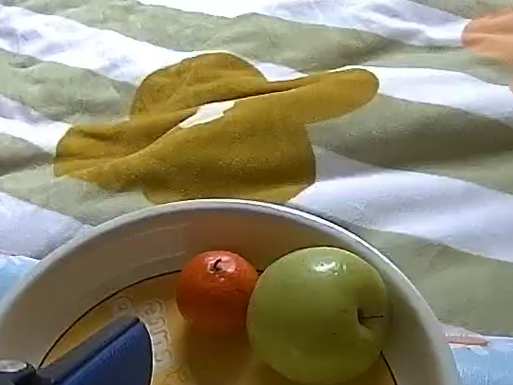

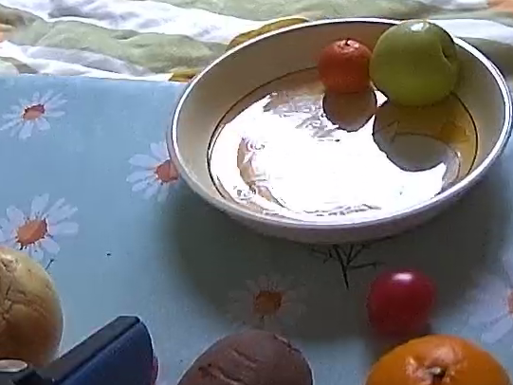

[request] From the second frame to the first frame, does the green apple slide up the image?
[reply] no
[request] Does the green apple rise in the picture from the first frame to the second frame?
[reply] yes
